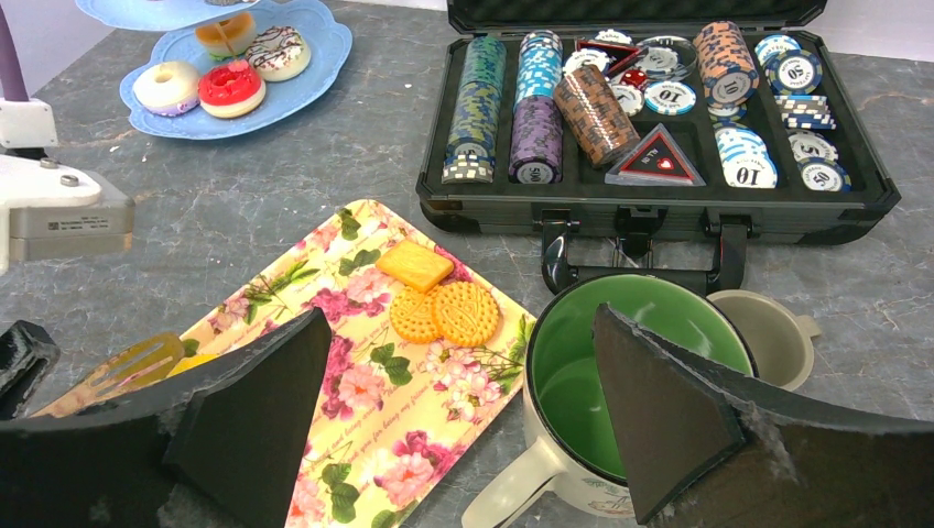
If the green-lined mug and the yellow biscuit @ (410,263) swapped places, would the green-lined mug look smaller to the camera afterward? Yes.
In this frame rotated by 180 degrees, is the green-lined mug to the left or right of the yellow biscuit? Left.
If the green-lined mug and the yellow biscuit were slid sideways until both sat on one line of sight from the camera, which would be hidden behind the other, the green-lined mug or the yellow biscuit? The yellow biscuit.
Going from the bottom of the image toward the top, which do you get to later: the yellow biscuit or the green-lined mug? The yellow biscuit.
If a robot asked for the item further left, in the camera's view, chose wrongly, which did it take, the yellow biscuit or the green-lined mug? The green-lined mug.
